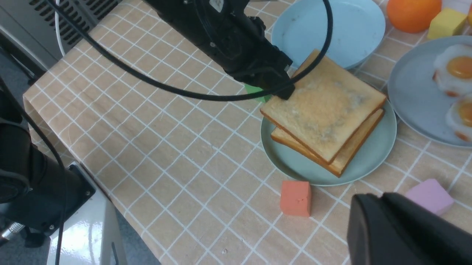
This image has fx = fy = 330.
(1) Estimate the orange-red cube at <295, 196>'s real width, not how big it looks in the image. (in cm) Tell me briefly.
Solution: Around 3.8 cm, I'd say.
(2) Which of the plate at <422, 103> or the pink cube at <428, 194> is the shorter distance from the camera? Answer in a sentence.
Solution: The pink cube sits closer.
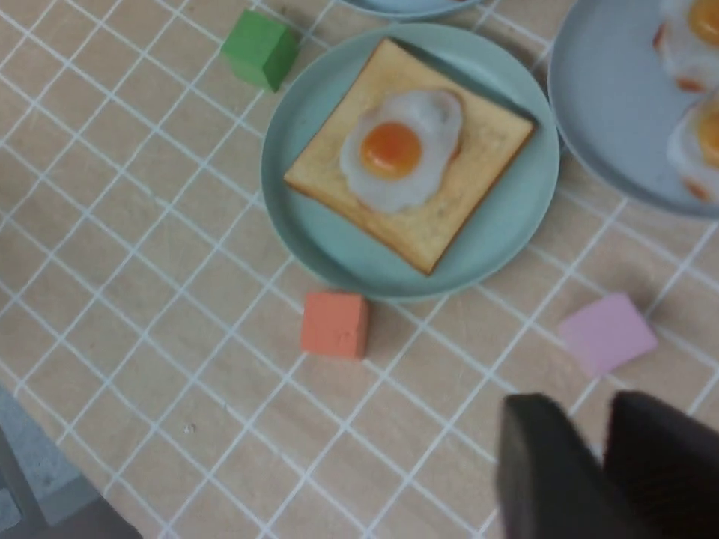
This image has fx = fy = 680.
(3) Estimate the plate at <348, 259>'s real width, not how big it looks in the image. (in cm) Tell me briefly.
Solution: Around 18.6 cm, I'd say.
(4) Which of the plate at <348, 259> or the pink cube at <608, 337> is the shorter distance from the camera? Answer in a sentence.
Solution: The pink cube sits closer.
